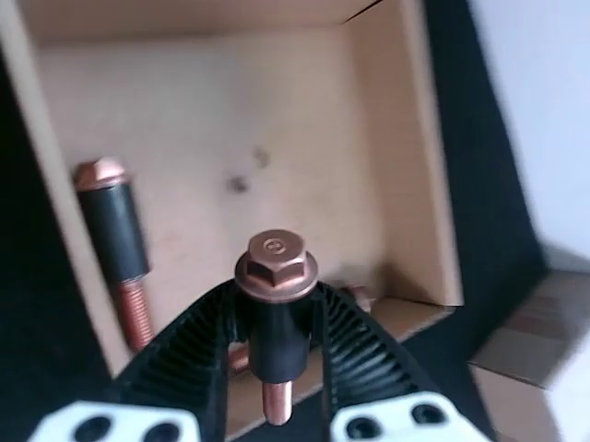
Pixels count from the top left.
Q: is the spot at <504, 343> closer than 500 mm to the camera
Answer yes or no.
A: yes
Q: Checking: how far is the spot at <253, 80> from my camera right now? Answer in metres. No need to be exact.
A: about 0.21 m
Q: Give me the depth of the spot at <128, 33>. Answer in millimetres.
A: about 180 mm
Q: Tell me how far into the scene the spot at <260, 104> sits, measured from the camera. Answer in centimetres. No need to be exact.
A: about 21 cm
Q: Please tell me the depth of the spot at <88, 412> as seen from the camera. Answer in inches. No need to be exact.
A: about 3 in
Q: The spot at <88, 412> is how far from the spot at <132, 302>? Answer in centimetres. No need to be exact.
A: about 11 cm
